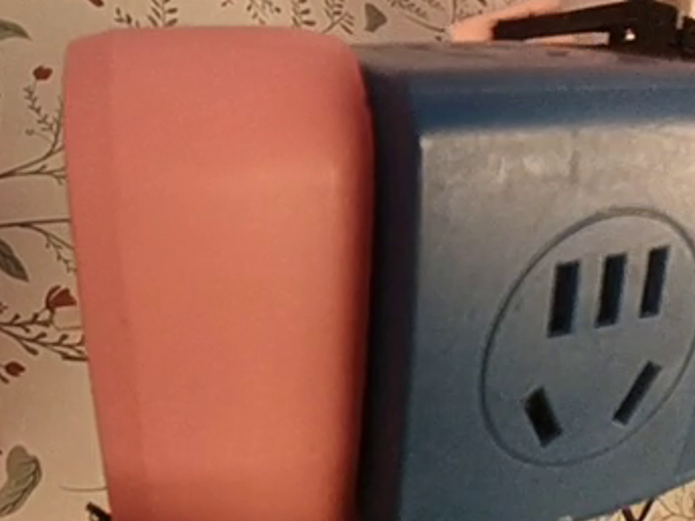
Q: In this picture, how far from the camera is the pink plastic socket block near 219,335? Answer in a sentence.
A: Measured from the camera, the pink plastic socket block near 219,335 is 6.5 cm away.
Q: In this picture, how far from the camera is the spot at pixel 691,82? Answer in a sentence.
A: Measured from the camera, the spot at pixel 691,82 is 6.9 cm away.
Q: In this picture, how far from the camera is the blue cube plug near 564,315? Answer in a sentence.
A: Measured from the camera, the blue cube plug near 564,315 is 7.1 cm away.
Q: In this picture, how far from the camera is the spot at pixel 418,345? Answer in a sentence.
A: Measured from the camera, the spot at pixel 418,345 is 6.7 cm away.
